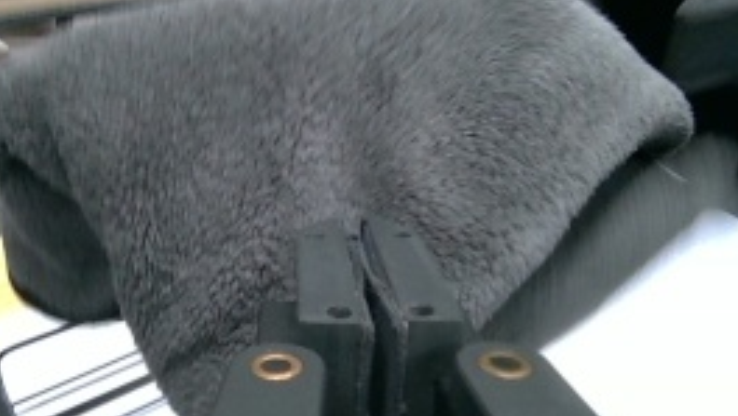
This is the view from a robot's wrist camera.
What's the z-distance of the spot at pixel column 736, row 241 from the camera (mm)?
Approximately 632 mm
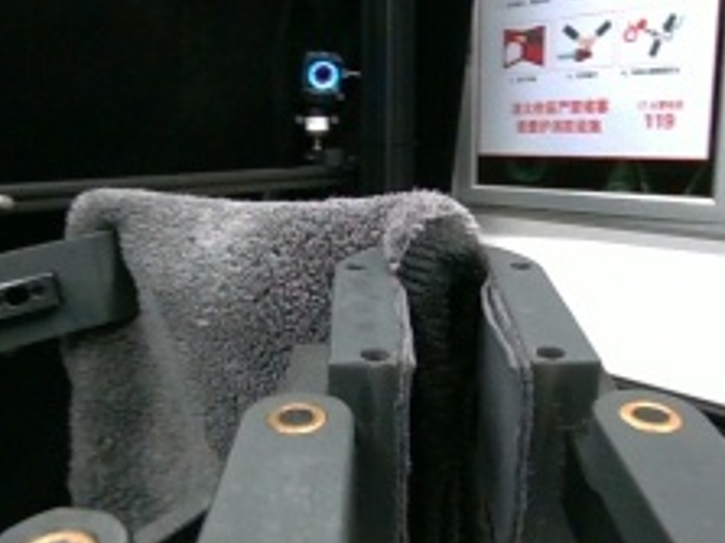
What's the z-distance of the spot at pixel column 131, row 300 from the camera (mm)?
Approximately 185 mm
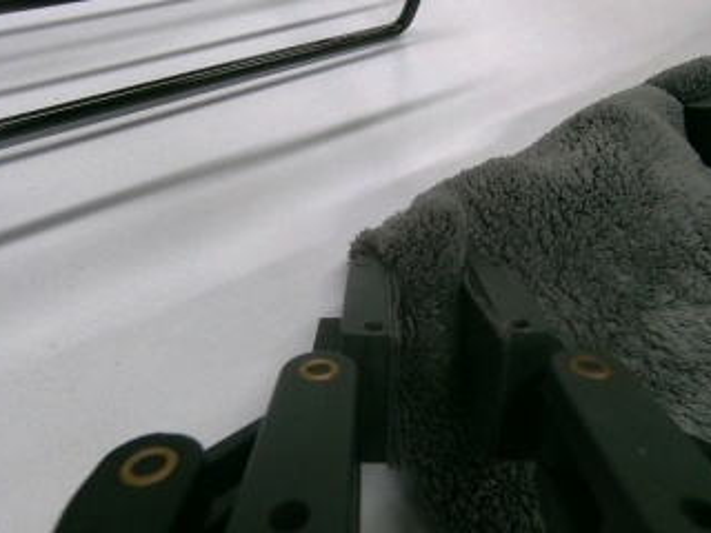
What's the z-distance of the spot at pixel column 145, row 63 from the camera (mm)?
Approximately 132 mm
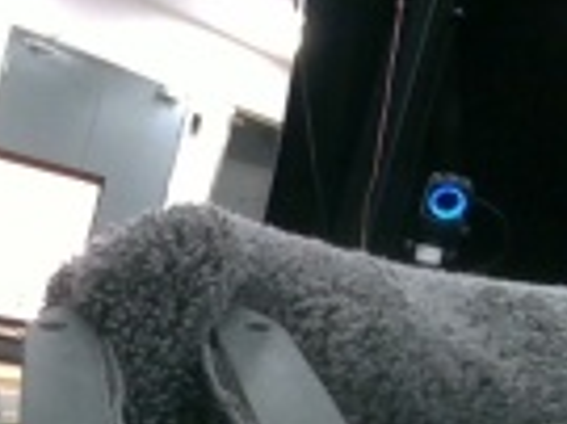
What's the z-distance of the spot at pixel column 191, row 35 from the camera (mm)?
Approximately 5373 mm
